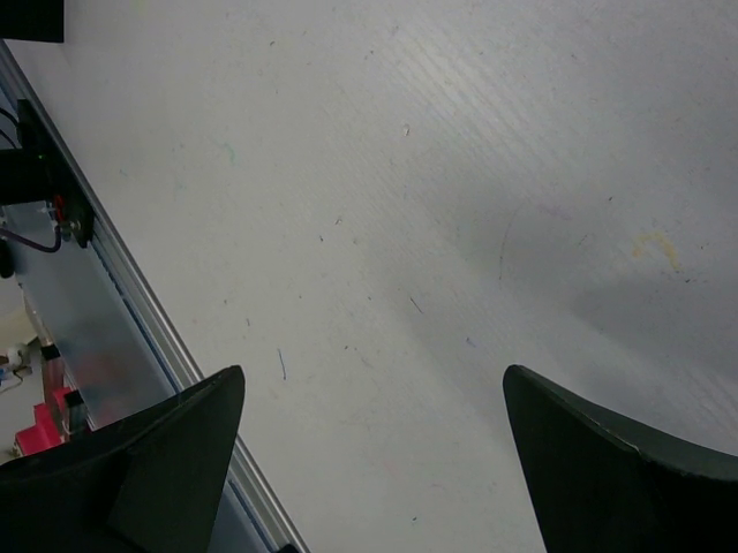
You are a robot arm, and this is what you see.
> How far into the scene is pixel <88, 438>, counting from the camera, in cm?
8.4
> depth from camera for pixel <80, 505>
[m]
0.066
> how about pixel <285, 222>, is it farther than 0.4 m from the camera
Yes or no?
no
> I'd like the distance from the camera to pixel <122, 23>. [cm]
34.8
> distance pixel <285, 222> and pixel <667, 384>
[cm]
21.2
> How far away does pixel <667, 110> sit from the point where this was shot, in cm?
13.6
